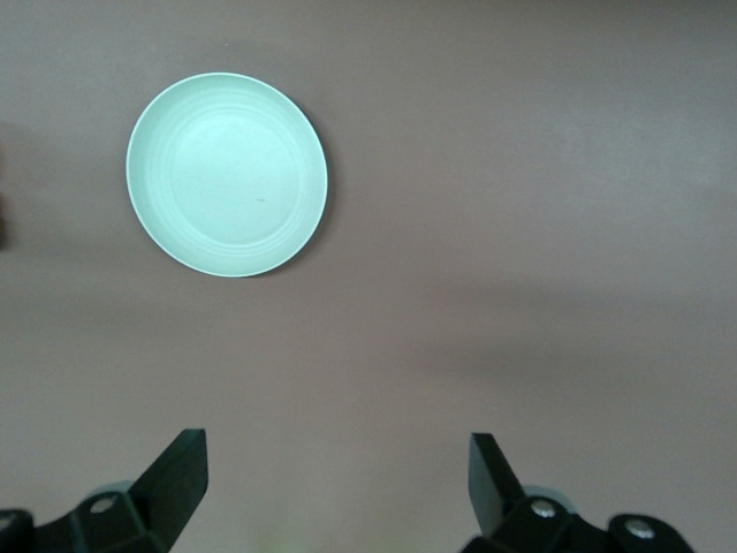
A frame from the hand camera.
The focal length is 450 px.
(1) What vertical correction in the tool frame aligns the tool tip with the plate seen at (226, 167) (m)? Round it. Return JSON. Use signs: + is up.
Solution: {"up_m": 0.15}
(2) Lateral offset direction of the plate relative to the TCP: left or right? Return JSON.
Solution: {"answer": "left"}
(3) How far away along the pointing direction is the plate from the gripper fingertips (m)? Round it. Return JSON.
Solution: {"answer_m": 0.38}
